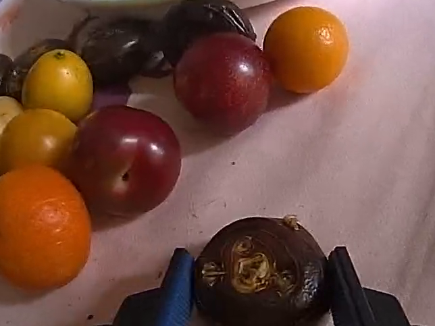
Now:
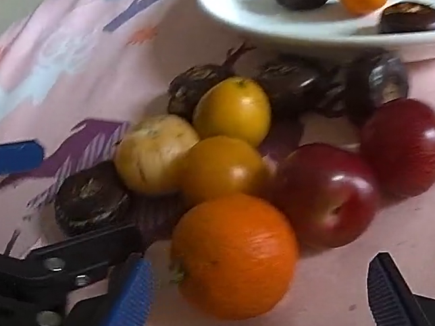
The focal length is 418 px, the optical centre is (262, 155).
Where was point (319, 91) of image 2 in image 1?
[145, 52]
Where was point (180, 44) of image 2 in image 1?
[36, 22]
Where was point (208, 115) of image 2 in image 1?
[30, 91]
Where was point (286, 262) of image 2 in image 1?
[68, 229]
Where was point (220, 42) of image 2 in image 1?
[71, 14]
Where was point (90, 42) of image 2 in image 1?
out of view
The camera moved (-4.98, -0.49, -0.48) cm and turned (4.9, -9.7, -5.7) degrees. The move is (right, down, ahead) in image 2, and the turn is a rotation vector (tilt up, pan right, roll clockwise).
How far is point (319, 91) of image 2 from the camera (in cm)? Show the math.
Match in image 1: (145, 52)
Lens distortion: too large to triangulate
Estimated depth ≈ 21.1 cm
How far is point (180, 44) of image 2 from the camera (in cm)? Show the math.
Match in image 1: (36, 22)
Lens distortion: too large to triangulate
Estimated depth ≈ 30.7 cm
